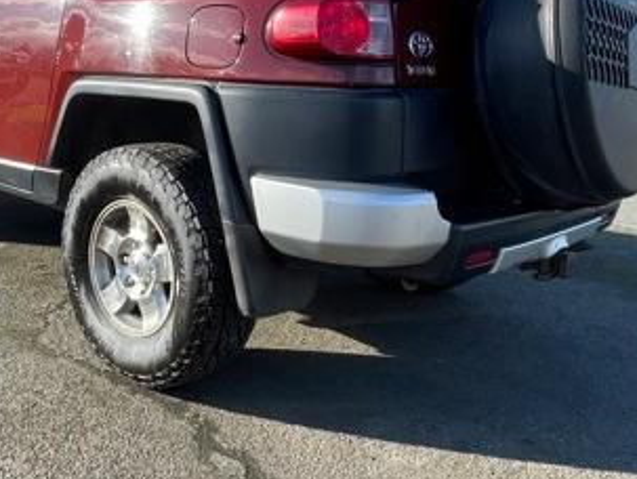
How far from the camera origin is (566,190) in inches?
112

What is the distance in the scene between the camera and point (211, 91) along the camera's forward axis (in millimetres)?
2635

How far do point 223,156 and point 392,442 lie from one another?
114 cm

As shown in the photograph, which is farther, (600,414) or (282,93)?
(600,414)

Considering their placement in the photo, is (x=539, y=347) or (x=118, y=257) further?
(x=539, y=347)

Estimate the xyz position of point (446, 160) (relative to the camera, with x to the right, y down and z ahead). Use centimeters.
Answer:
(40, -26, 271)

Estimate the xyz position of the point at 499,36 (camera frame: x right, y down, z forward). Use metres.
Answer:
(0.56, -0.65, 2.70)

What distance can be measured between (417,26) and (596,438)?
1.60 metres

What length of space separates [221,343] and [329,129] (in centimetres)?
89

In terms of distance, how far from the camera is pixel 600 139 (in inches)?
108

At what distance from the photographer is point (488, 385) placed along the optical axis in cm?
348

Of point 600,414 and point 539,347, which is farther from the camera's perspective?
point 539,347

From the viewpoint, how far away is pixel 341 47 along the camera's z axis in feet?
8.10

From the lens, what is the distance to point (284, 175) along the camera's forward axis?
8.40 ft

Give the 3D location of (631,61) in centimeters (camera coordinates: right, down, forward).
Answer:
(103, -60, 292)

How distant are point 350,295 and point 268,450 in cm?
172

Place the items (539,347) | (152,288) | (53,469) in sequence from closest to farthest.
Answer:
(53,469)
(152,288)
(539,347)

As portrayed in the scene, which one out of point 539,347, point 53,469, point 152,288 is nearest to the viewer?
point 53,469

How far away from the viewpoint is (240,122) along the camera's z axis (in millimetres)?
2593

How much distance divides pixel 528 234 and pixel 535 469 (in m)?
0.77

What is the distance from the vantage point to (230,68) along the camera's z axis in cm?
259

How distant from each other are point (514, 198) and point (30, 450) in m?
1.82

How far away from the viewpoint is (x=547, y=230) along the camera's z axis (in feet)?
10.1
